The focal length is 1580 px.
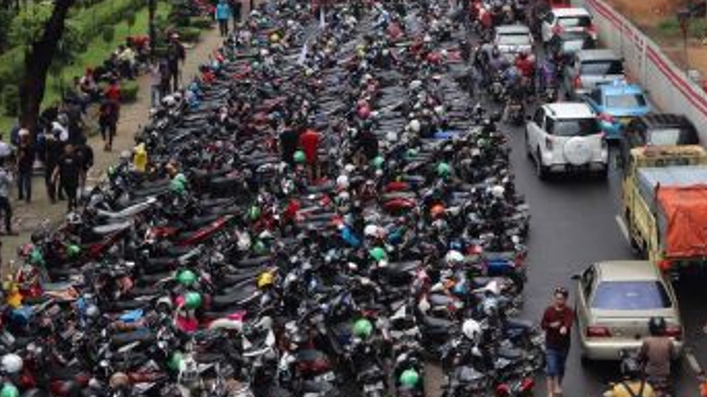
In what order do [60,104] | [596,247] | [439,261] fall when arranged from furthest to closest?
1. [60,104]
2. [596,247]
3. [439,261]

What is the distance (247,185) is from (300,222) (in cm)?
349

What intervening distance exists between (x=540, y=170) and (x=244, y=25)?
2156 cm

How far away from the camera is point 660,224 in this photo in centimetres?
2329

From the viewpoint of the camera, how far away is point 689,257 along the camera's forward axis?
22763mm

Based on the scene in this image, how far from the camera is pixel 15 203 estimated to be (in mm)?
30751

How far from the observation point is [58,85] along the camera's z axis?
42.0 metres

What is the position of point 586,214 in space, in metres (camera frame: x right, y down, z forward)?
(4.28, 0.29, 29.16)

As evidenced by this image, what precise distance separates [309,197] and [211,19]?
3491cm

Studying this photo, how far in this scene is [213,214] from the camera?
85.9 ft

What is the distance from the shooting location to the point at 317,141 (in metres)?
30.7

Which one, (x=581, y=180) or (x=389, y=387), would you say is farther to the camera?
(x=581, y=180)

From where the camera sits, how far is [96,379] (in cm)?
1746

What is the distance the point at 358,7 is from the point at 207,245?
3226 cm

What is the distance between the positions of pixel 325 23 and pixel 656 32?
10.8 metres

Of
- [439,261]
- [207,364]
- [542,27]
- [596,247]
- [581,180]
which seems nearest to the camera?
[207,364]

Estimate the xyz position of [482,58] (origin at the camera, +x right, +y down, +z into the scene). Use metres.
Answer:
(3.38, -3.65, 41.57)

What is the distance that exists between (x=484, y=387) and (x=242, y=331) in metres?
3.09

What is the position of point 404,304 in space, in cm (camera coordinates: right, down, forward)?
(65, 137, 2030)

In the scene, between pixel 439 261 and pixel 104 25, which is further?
pixel 104 25

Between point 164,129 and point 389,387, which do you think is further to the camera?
point 164,129

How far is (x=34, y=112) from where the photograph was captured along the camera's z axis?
32.3 meters

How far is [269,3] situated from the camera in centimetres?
5752
